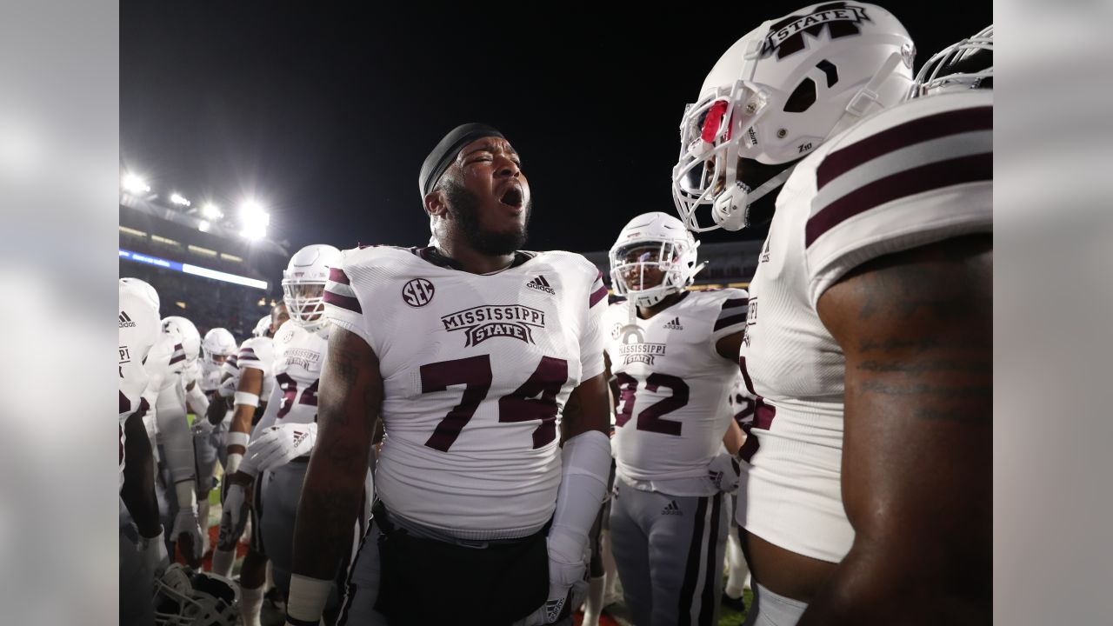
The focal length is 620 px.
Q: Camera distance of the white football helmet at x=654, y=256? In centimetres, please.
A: About 196.1 centimetres
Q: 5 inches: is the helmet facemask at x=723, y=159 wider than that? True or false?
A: True
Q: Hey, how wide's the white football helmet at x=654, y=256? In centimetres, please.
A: About 27.0 centimetres
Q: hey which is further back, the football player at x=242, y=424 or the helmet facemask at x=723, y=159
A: The football player
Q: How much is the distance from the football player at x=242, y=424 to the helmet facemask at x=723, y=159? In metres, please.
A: About 2.186 metres
